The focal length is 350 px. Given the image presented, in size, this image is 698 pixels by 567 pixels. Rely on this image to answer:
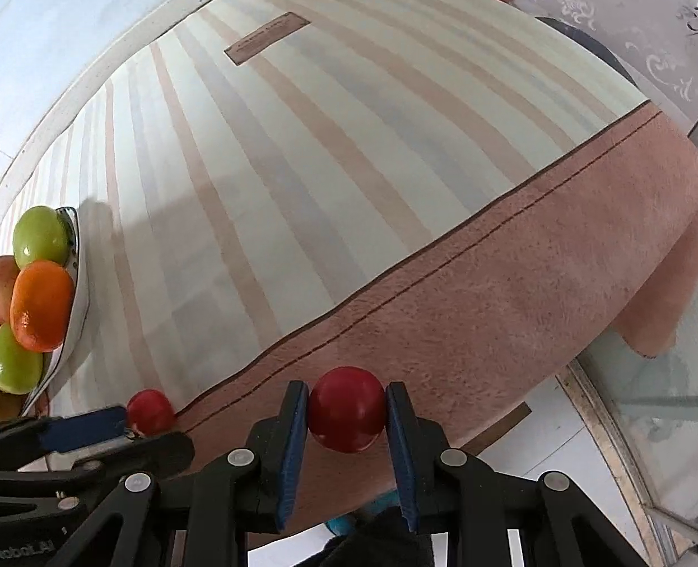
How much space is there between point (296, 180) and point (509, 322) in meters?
0.126

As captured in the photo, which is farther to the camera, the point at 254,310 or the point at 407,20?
the point at 407,20

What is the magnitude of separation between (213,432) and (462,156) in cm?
18.2

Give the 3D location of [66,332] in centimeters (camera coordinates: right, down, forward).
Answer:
(-18.1, 2.9, 16.7)

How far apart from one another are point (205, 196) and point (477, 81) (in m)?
0.177

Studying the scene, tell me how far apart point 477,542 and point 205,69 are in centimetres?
35.2

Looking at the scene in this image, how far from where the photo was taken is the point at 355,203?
0.164 meters

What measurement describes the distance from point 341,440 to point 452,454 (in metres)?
0.042

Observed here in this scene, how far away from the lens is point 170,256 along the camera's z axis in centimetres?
18.9

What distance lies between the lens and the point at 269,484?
0.068 meters

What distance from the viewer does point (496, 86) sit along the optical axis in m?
0.165

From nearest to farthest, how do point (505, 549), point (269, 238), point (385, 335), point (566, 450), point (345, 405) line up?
1. point (505, 549)
2. point (345, 405)
3. point (385, 335)
4. point (269, 238)
5. point (566, 450)

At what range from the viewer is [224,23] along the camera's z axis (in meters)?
0.282

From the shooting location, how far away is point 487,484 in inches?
2.45

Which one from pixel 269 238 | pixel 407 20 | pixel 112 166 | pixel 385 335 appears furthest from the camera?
pixel 112 166

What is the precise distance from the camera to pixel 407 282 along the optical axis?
146 millimetres

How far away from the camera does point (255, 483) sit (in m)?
0.069

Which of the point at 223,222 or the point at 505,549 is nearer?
the point at 505,549

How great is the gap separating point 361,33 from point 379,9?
0.042 metres

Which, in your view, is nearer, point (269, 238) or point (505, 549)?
point (505, 549)

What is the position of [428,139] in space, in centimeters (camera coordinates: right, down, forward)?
(4.1, -7.5, 16.5)

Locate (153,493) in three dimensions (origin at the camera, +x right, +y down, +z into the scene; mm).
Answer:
(-44, 47, 58)

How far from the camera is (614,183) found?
0.433 feet
